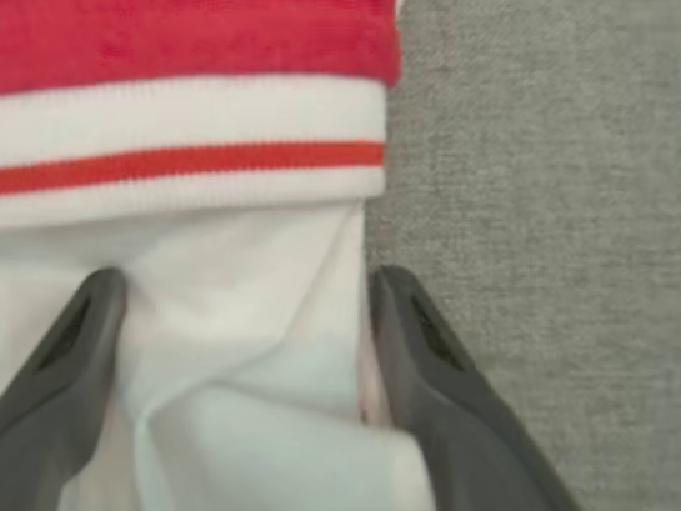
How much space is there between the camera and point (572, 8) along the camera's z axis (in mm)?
111

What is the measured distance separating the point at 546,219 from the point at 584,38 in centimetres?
3.3

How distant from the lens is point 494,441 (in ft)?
0.252

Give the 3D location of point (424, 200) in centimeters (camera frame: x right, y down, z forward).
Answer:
(1.3, -0.9, 10.5)

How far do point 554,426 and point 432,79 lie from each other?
0.193 feet

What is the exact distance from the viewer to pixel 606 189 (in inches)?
4.23

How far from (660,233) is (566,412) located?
32 mm

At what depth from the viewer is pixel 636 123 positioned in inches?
4.30

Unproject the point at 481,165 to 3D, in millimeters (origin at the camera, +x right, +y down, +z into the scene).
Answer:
(23, -15, 107)

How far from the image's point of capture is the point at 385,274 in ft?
0.329

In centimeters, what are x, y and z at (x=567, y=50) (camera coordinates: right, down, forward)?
(3.8, -3.5, 11.0)

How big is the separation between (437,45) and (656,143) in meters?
0.039

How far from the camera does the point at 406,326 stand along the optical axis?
0.093 m

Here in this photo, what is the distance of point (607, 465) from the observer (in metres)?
0.100

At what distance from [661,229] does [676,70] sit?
0.091 ft

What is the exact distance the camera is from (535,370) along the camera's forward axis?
0.102 metres

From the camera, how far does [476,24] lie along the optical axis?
0.360 ft
